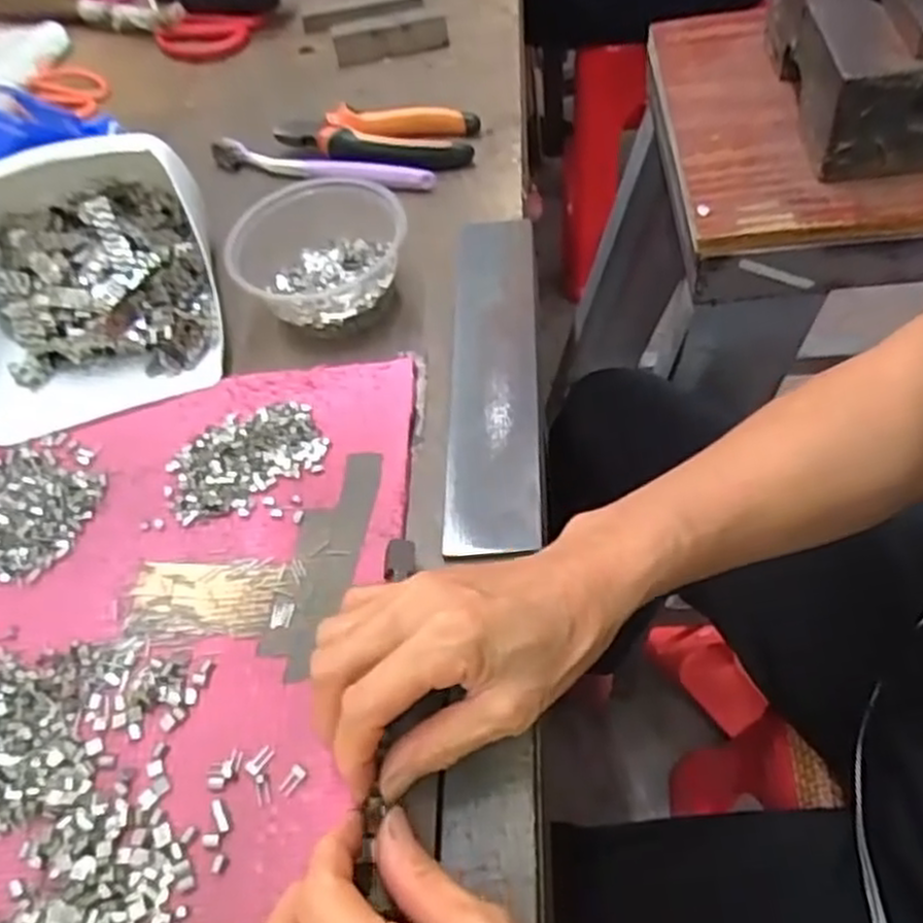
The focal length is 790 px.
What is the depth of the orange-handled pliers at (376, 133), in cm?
58.7
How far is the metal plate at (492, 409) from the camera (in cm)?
45.8
